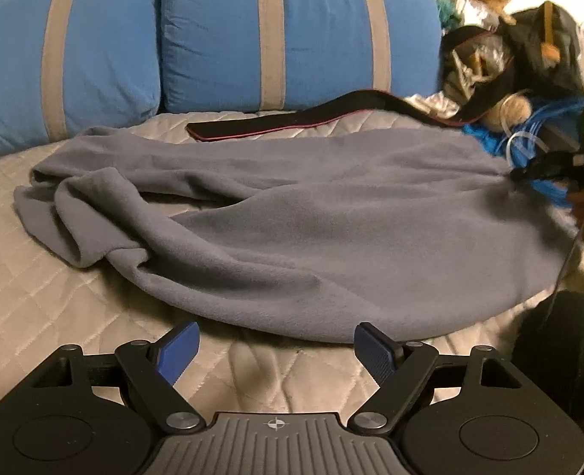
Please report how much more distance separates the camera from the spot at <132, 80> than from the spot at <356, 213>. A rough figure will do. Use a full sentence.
The depth of the spot at <132, 80> exceeds that of the spot at <356, 213> by 157 mm.
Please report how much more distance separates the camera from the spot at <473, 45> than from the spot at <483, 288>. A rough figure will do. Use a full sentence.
The depth of the spot at <473, 45> exceeds that of the spot at <483, 288> by 254 mm.
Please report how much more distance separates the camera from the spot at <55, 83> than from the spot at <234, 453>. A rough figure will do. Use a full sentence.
The depth of the spot at <55, 83> exceeds that of the spot at <234, 453> by 315 mm.
